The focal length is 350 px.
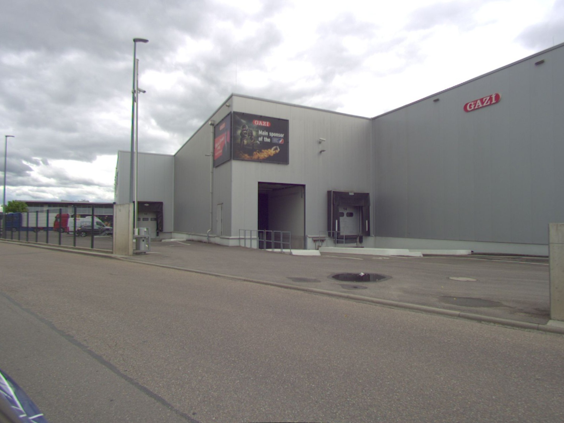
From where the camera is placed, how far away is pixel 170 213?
138ft

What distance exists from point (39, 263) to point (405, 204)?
20.9 metres

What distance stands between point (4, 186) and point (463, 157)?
38835 mm

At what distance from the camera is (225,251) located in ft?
61.9

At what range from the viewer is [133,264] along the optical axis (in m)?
12.3

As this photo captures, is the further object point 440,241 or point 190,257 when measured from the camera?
point 440,241

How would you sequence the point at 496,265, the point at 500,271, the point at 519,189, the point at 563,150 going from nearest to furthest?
the point at 500,271
the point at 496,265
the point at 563,150
the point at 519,189

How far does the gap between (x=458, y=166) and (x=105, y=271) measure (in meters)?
19.1

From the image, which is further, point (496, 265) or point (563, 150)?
point (563, 150)

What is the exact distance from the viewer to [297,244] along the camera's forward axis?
2578 centimetres

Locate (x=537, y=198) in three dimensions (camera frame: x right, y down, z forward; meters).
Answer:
(12.26, -0.62, 16.72)

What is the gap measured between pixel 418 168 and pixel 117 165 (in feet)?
105

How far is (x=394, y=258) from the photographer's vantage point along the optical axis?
15738mm

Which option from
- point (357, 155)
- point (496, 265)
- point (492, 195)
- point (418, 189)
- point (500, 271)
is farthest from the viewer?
point (357, 155)

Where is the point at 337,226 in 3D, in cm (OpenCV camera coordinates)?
(390, 100, 2482)

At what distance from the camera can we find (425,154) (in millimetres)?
22696

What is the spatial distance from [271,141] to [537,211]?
15254 mm

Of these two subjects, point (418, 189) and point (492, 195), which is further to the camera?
point (418, 189)

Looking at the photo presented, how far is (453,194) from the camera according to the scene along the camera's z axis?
20.9m

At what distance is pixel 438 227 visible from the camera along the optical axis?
21784 mm

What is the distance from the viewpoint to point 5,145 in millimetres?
33381

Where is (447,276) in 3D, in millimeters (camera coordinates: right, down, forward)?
(4543, 1718, 9578)

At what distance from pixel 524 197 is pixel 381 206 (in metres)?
10.3
